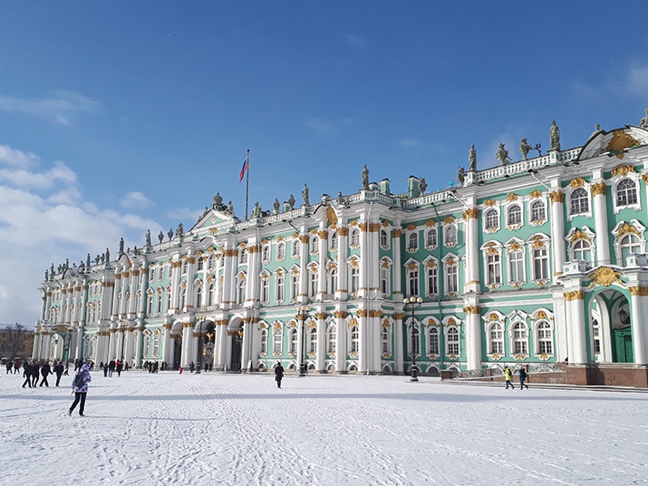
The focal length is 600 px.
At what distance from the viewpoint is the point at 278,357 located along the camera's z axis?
181 feet

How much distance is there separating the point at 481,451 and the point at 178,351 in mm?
60310

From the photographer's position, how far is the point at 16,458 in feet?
35.8

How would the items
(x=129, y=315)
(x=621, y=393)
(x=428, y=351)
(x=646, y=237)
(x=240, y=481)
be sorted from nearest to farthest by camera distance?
(x=240, y=481), (x=621, y=393), (x=646, y=237), (x=428, y=351), (x=129, y=315)

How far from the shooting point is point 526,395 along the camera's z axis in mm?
25543

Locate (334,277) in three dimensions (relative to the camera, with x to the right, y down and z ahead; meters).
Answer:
(0.93, 3.00, 51.79)

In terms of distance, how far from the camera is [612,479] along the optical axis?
9453 mm

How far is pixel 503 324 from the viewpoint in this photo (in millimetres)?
41647

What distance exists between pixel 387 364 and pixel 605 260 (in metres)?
18.6

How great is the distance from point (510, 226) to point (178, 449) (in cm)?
3443

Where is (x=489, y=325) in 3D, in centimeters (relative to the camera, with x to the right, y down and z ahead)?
(1164, 576, 4242)

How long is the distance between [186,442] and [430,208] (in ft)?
123

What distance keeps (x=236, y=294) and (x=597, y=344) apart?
35253 millimetres

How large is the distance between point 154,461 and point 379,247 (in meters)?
39.2

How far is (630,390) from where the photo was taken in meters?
28.7

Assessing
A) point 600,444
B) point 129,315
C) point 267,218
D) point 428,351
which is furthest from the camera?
point 129,315

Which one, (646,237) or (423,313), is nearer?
(646,237)

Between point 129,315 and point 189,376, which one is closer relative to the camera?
point 189,376

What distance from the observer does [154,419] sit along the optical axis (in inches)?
683

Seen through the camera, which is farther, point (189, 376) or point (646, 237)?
point (189, 376)

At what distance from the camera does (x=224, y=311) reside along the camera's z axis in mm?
60277

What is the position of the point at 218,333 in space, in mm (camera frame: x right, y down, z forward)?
(-10584, 9079, 60648)

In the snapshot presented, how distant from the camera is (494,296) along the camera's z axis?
4227cm
